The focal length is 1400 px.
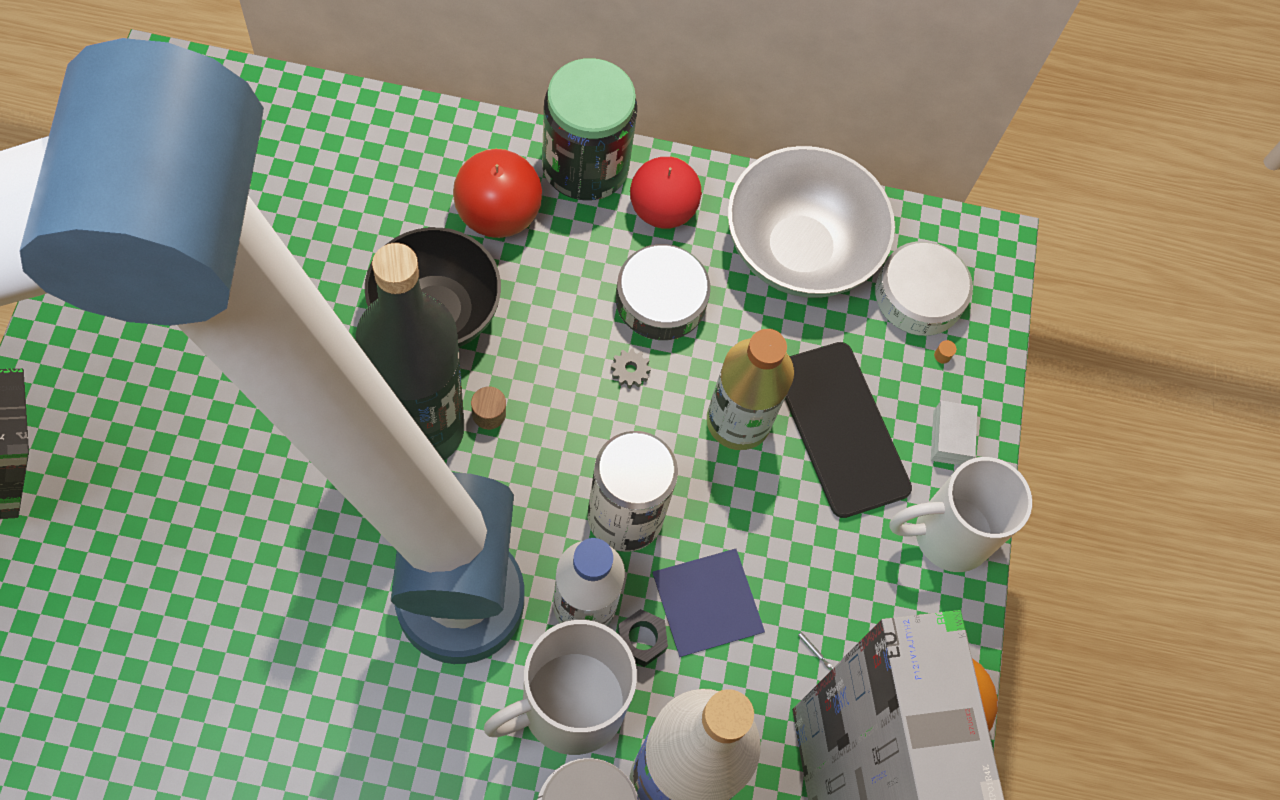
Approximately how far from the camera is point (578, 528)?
120.5 centimetres

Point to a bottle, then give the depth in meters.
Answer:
(415, 348), 1.024 meters

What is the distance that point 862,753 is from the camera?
0.954 metres

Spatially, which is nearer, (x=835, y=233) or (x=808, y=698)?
(x=808, y=698)

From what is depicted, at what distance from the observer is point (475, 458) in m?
1.222

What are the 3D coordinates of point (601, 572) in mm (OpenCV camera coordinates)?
(-29, 129, 1047)

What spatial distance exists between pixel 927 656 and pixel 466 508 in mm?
318

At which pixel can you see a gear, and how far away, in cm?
[627, 375], 125.6 cm

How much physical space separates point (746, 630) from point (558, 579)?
189 mm

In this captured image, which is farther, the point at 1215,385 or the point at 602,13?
the point at 1215,385

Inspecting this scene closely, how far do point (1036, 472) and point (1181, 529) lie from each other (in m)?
0.218

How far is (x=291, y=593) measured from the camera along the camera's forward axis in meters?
1.162

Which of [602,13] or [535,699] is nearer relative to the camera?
[535,699]

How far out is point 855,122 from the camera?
1.681 metres

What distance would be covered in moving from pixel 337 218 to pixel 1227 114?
1614 millimetres

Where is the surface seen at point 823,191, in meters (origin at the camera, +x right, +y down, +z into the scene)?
(0.176, -0.200, 1.340)

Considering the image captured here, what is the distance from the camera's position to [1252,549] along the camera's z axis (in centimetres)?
199.3

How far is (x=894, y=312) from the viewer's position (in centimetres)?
128.7

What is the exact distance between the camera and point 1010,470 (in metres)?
1.152
